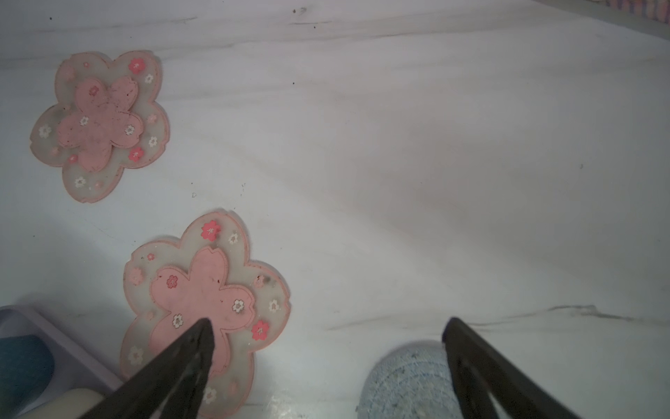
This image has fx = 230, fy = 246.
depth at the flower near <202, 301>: 20.5 centimetres.
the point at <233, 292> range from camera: 20.3 centimetres.
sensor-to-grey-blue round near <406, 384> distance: 17.7 centimetres.
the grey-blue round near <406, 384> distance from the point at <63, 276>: 32.3 centimetres.
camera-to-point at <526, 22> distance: 20.6 centimetres.
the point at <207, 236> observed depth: 21.3 centimetres.
